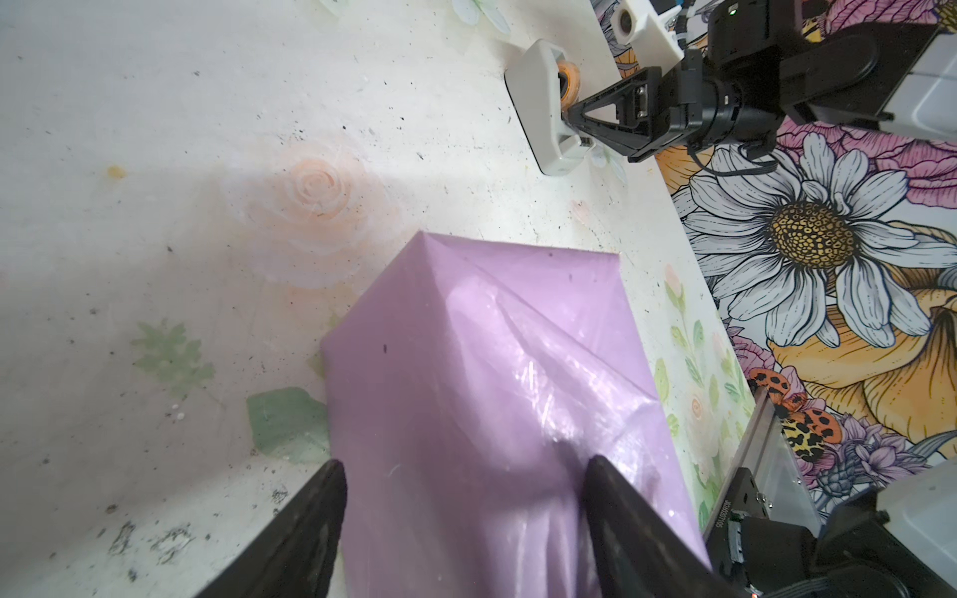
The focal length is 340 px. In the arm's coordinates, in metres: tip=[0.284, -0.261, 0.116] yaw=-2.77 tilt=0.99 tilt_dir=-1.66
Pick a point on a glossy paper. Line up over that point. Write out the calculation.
Glossy paper: pixel (466, 337)
Where the gripper would land: (463, 482)
Offset right in the image ~ -0.013 m
Offset up in the image ~ 0.032 m
Image right, in the arm's axes = (cos(yaw), sin(yaw)) = (cos(-2.77), sin(-2.77)) = (-0.932, -0.363)
Image up, in the arm's axes = (-sin(yaw), cos(yaw)) = (0.363, -0.932)
Move = offset right * image right + offset up * image up = -0.013 * (-0.932, -0.363) + 0.032 * (0.363, -0.932) = (0.024, -0.025) m
New position = tip + move = (0.284, -0.261) + (0.024, -0.025) = (0.308, -0.286) m
Length of the move = sqrt(0.024**2 + (-0.025)**2) = 0.035 m
Lined up before the move (within 0.02 m)? 0.035 >= 0.02, so no
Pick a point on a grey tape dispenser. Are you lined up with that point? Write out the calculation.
Grey tape dispenser: pixel (539, 103)
Where the gripper would land: (463, 482)
Offset right in the image ~ 0.146 m
Offset up in the image ~ 0.300 m
Image right, in the arm's axes = (cos(yaw), sin(yaw)) = (cos(-2.77), sin(-2.77)) = (-0.932, -0.363)
Image up, in the arm's axes = (-sin(yaw), cos(yaw)) = (0.363, -0.932)
Move = offset right * image right + offset up * image up = 0.146 * (-0.932, -0.363) + 0.300 * (0.363, -0.932) = (-0.027, -0.333) m
New position = tip + move = (0.284, -0.261) + (-0.027, -0.333) = (0.257, -0.594) m
Length of the move = sqrt((-0.027)**2 + (-0.333)**2) = 0.334 m
Lined up (within 0.02 m)? 0.334 >= 0.02, so no
